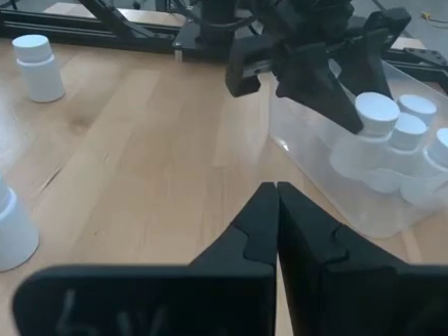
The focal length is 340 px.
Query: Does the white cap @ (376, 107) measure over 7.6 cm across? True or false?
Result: False
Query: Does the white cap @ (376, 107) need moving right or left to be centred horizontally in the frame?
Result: Left
